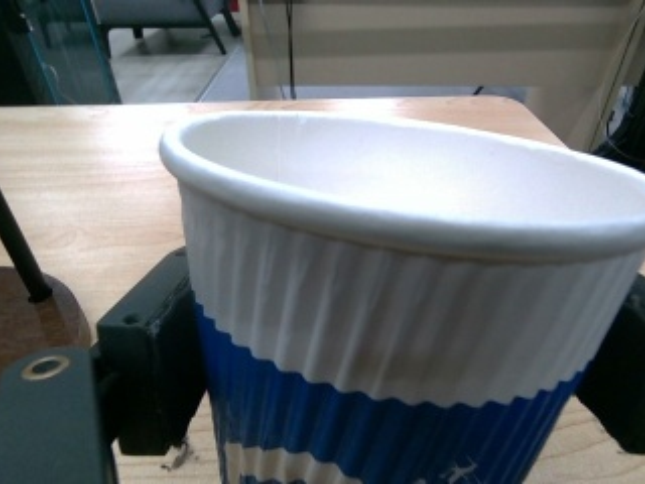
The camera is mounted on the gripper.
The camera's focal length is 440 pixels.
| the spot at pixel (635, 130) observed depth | 105.8 centimetres |
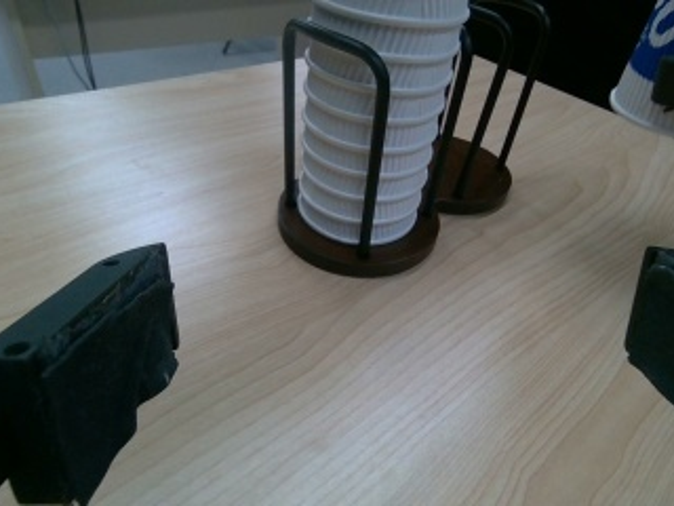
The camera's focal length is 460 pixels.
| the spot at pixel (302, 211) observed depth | 29.0 centimetres |
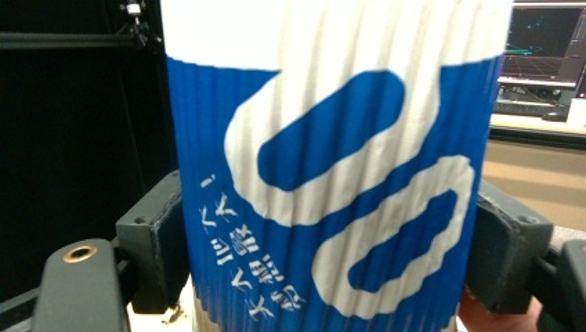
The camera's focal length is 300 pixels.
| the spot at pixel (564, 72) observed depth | 136.3 centimetres |
